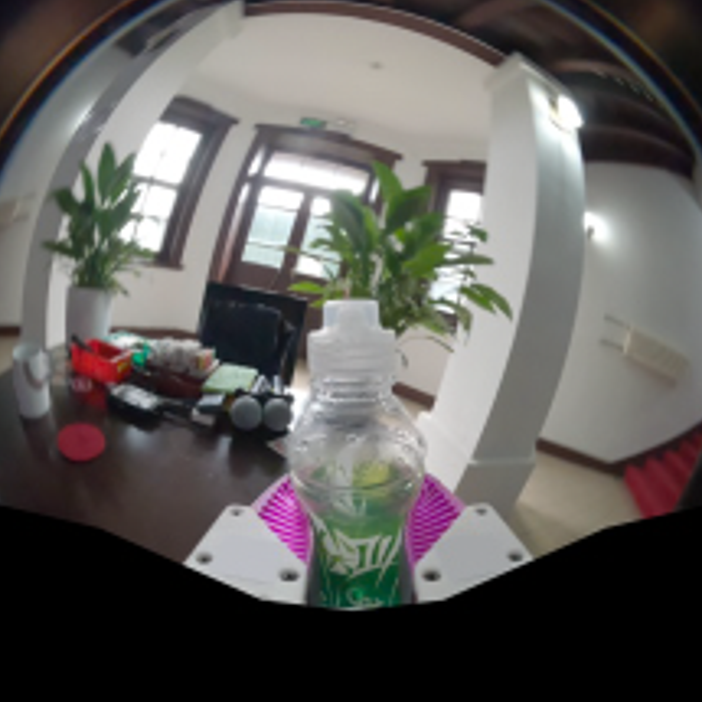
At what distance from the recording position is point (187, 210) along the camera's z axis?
2714 mm

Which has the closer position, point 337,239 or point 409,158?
point 337,239

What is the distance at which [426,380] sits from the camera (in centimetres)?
330.8

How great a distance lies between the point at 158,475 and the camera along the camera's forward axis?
26.2 centimetres

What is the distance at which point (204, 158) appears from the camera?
8.362 feet

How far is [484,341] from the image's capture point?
3.847ft

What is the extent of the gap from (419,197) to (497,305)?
28.1 centimetres

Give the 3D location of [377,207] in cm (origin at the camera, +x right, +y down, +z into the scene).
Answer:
(31.0, -173.3, 312.8)

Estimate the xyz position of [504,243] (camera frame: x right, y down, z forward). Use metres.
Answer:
(0.693, -0.489, 1.090)

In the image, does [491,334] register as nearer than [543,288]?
No

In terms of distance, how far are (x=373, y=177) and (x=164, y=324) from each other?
3290 mm

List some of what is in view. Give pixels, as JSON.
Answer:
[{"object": "bottle", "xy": [357, 445]}, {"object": "table", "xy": [119, 478]}]

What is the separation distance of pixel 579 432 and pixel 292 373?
293.0 centimetres

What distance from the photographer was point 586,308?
84.25 inches

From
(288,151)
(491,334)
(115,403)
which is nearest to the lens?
(115,403)

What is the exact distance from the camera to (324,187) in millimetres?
3278

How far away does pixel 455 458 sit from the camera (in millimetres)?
1176

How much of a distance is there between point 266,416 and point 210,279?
3128 millimetres
